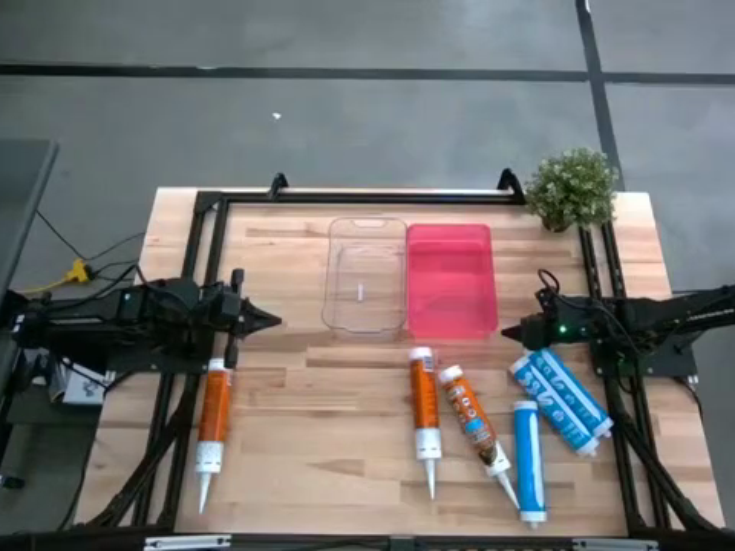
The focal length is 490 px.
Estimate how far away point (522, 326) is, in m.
0.905
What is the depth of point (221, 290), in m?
0.843
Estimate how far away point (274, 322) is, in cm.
92.7
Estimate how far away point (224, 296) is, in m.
0.832
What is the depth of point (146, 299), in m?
0.840
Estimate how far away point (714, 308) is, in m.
0.786
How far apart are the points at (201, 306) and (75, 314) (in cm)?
20.7
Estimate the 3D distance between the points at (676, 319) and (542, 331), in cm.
22.8
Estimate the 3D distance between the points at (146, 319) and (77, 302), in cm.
14.0
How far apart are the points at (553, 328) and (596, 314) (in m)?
0.115
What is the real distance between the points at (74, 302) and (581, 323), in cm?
87.6
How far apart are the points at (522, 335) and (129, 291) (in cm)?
70.0
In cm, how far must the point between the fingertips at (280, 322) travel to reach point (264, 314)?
3.7
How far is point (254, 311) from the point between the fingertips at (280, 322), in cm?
5.5
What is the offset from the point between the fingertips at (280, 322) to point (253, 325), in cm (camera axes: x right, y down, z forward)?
-4.3, 0.2, -3.7
